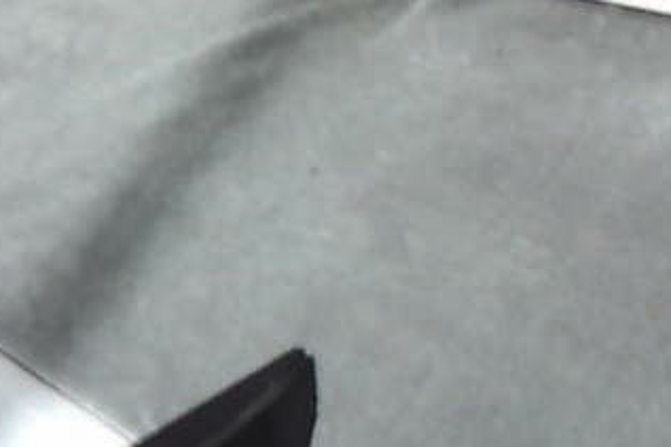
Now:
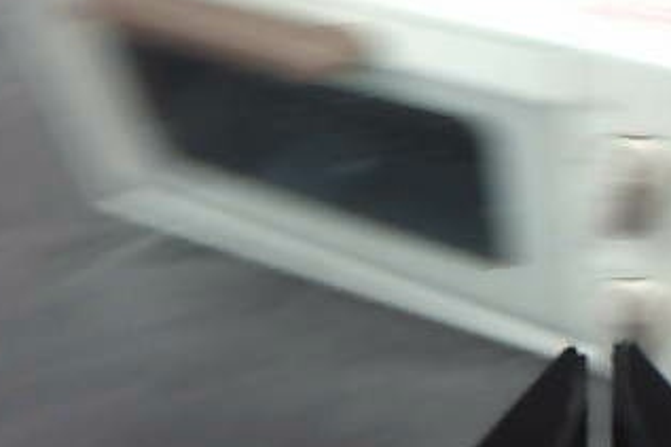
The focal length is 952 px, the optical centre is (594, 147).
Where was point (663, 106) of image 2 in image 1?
out of view
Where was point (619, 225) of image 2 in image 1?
out of view
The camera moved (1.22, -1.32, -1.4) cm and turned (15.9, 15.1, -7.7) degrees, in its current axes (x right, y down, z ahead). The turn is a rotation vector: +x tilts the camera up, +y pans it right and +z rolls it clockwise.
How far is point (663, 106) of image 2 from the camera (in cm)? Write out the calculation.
In image 1: out of view, so can't triangulate
Depth ≈ 31.5 cm
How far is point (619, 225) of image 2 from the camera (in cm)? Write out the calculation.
In image 1: out of view, so can't triangulate
Depth ≈ 33.3 cm
